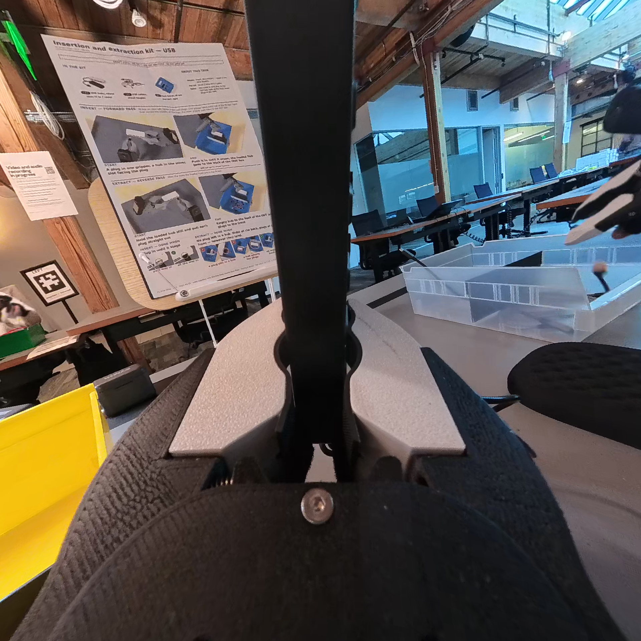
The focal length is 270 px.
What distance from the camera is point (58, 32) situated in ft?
8.948

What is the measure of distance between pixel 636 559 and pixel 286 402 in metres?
0.214

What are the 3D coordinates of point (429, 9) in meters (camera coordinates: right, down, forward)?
(1.447, -4.142, 3.582)

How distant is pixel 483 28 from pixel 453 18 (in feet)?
3.959

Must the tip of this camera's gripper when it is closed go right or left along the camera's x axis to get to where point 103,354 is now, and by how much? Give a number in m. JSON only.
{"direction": "left", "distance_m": 1.462}

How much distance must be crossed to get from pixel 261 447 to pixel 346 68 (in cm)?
8.8

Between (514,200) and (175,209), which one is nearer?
(175,209)

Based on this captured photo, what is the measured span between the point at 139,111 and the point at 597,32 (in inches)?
318.46

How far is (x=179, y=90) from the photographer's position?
1.614 feet

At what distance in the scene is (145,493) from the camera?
0.055m

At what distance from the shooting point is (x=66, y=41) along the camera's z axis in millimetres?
426

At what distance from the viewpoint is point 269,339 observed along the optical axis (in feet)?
0.319

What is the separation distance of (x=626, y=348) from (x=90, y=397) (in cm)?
56.7

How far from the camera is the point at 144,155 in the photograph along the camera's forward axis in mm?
458

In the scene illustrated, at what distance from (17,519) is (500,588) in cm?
43.0

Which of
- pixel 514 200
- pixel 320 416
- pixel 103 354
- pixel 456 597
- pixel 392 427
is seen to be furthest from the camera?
pixel 514 200

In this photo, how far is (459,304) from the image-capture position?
0.442 meters

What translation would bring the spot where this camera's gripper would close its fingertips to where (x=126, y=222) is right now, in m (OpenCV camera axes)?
(-0.316, -0.151, 0.296)

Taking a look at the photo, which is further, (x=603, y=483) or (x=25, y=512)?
(x=25, y=512)

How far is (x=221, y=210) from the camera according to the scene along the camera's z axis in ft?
1.649

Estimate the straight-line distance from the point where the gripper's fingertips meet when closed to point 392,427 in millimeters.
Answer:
87

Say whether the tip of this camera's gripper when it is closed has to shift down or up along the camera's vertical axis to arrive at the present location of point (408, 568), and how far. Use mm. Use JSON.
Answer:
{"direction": "down", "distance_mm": 48}

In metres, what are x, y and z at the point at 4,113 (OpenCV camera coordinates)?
(-2.113, -1.389, 1.801)

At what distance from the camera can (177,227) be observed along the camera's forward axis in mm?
470

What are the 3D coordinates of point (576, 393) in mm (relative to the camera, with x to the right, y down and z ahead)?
(220, 63, 231)

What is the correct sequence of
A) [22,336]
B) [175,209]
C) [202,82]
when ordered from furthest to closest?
1. [22,336]
2. [202,82]
3. [175,209]

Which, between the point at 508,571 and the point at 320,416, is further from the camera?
the point at 320,416
